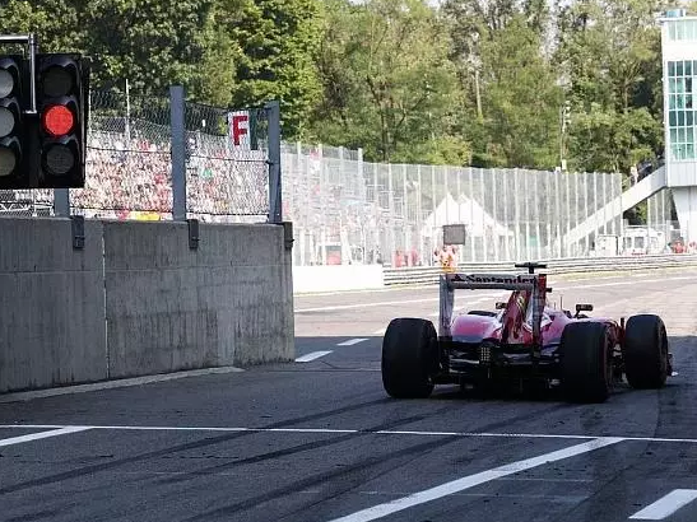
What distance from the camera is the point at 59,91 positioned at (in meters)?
13.5

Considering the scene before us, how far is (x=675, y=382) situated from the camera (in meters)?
19.0

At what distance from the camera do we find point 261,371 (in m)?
21.9

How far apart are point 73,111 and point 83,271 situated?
5.43 meters

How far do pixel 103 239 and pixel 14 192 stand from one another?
138 cm

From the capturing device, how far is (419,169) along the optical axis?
225ft

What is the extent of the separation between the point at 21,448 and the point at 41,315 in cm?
527

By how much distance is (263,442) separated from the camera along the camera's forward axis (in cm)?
1273

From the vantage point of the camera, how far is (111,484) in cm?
1045

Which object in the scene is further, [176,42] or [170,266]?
[176,42]

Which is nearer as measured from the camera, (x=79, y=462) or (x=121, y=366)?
(x=79, y=462)

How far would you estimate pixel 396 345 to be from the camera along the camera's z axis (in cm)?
1654

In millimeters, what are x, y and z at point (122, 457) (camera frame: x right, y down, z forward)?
(-1533, 1338, 11821)

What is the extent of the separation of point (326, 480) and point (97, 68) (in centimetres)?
5908

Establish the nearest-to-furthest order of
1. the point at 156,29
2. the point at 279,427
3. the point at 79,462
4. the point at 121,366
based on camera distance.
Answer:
the point at 79,462, the point at 279,427, the point at 121,366, the point at 156,29

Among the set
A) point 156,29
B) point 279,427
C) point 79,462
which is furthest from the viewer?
point 156,29

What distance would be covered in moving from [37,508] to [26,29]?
60.0 m

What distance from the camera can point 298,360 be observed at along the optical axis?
81.3 ft

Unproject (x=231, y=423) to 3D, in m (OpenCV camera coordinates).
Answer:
(-0.96, 1.33, 14.24)

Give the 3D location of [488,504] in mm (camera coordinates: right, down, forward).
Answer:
(758, 1320, 9425)

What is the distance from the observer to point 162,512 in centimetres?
928

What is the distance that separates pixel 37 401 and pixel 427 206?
5279 cm

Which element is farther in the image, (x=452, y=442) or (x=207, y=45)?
(x=207, y=45)
